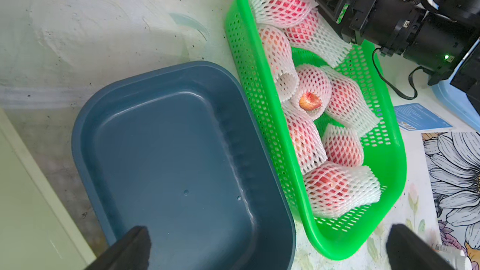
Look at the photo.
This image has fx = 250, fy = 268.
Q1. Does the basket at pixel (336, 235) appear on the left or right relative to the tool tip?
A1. Right

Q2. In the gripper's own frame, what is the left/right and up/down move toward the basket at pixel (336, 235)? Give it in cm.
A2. Right: 7.9 cm, then down: 18.4 cm

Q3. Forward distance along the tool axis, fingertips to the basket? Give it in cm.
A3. ~13.6 cm

